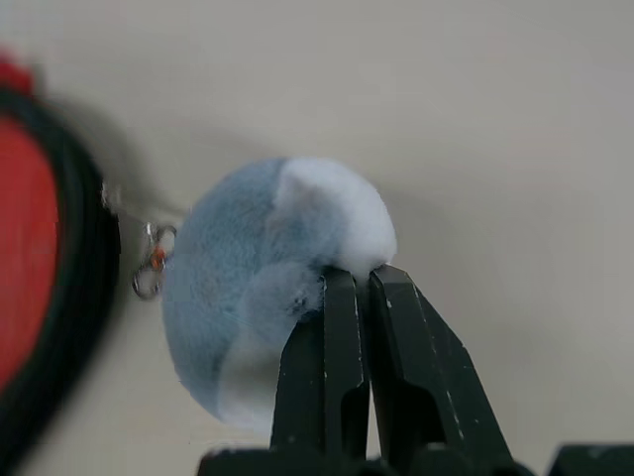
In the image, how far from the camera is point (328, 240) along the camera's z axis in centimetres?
8.9

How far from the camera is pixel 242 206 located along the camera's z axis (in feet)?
0.318

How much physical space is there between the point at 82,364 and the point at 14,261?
2.01 inches

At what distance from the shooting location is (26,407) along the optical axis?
136 mm

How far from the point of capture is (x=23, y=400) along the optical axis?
5.34 inches

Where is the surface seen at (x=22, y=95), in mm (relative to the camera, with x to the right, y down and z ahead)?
(-132, -65, 175)

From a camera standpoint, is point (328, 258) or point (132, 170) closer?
point (328, 258)

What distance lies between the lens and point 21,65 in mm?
188

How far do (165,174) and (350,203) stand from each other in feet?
0.363

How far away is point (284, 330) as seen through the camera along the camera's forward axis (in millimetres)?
83

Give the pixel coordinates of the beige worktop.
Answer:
[495, 130]

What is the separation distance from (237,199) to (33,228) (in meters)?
0.112

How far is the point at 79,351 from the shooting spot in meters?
0.146

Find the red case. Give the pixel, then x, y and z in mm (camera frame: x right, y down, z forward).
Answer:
[30, 278], at (-111, 16, 152)

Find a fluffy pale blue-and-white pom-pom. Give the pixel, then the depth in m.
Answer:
(267, 288), 0.086 m

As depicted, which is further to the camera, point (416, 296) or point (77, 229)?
point (77, 229)

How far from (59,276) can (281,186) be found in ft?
0.338

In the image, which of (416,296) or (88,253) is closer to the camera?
(416,296)

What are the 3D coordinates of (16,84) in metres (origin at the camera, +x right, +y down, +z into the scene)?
(-0.140, -0.073, 0.183)

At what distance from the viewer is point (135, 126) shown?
180mm
